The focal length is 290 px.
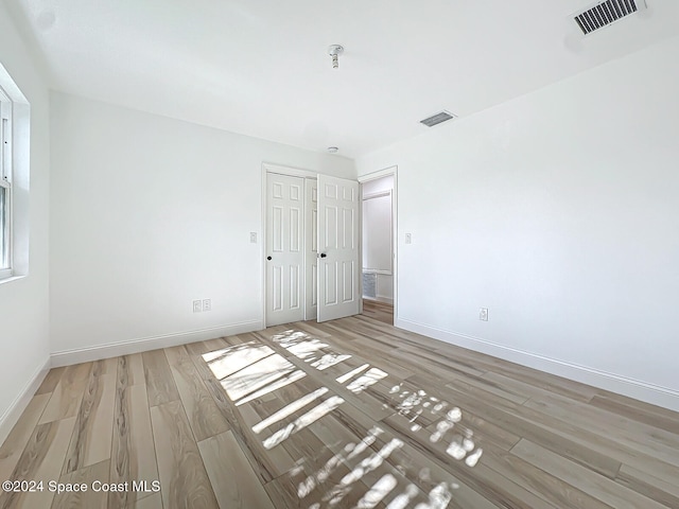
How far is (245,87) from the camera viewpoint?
2590 millimetres

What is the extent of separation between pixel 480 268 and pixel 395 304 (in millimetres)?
1334

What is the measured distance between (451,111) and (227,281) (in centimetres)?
319

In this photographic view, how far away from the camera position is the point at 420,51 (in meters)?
2.12

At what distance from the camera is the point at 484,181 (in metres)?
3.04

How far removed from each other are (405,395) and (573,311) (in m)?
1.61

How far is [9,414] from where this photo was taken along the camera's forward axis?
1740 mm

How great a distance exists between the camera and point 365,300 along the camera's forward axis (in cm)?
625

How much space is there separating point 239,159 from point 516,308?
352 cm

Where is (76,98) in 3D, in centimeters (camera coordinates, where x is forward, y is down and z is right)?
(271, -146, -245)

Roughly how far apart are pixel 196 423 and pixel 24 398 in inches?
50.9

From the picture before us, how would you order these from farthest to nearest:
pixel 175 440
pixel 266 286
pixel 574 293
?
pixel 266 286, pixel 574 293, pixel 175 440

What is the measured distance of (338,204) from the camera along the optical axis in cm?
444

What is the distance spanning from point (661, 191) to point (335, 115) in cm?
277

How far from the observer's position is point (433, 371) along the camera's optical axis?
2.58 metres

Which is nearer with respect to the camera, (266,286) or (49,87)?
(49,87)

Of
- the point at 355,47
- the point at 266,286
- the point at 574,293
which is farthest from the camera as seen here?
the point at 266,286

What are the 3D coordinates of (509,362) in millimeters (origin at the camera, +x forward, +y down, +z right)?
(2809, 1042, 1648)

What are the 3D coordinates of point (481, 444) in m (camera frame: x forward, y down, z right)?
(1.62, 1.06, 0.79)

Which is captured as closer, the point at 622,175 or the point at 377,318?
the point at 622,175

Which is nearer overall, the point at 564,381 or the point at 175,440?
the point at 175,440

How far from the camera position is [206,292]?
342 centimetres

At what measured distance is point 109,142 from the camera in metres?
2.86
